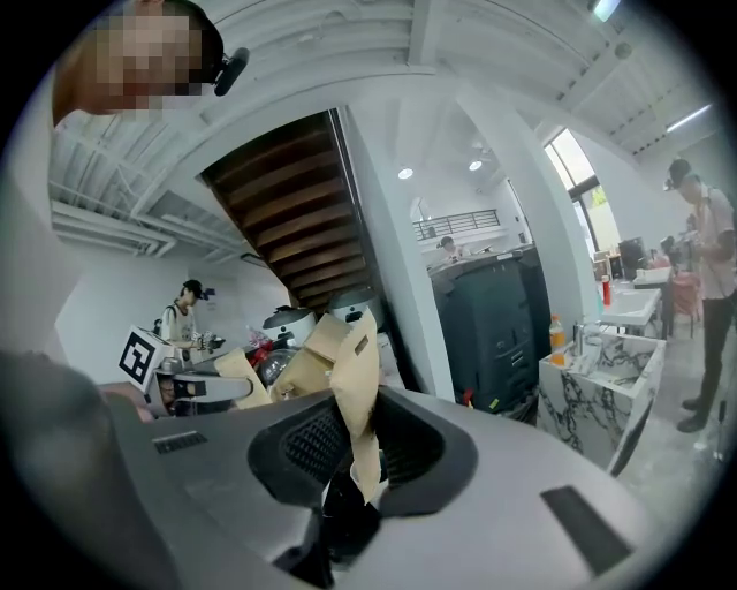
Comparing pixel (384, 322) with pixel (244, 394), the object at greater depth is pixel (384, 322).
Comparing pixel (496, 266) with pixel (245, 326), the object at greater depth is pixel (245, 326).
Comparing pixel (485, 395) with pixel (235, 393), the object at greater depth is pixel (485, 395).
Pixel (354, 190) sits 172.9 cm from the camera.
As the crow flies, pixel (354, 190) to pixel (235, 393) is 202.7 cm.
